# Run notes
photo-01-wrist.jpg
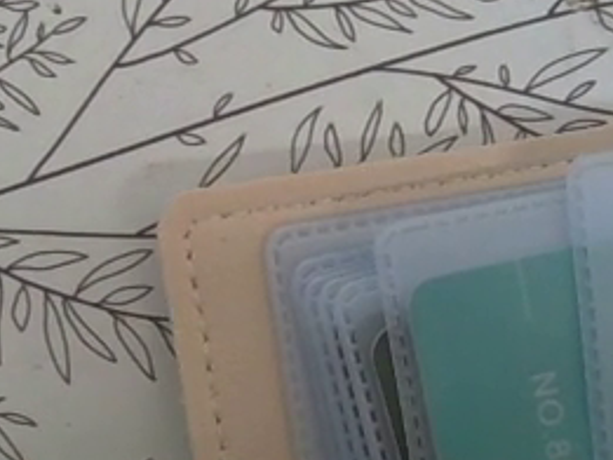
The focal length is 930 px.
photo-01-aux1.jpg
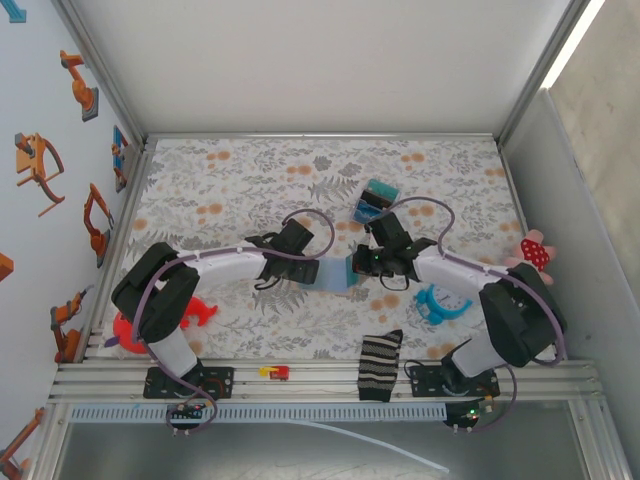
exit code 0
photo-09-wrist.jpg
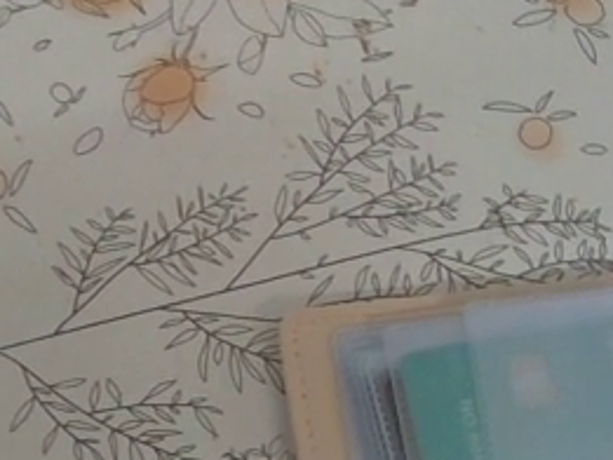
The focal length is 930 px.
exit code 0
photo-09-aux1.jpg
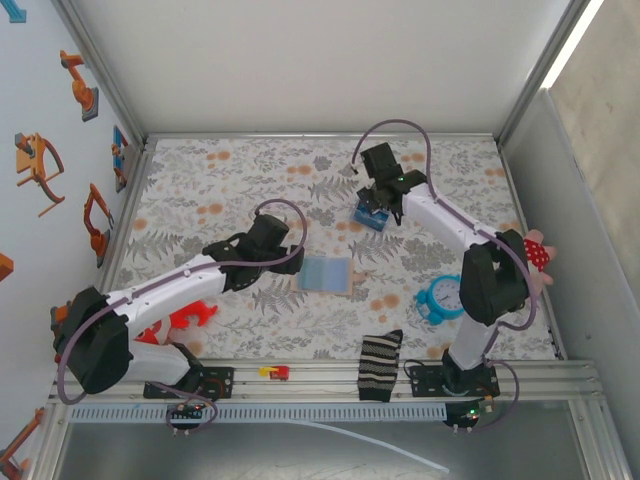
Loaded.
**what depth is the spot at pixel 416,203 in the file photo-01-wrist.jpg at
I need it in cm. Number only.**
10.7

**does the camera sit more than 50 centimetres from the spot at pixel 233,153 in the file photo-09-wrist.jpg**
no

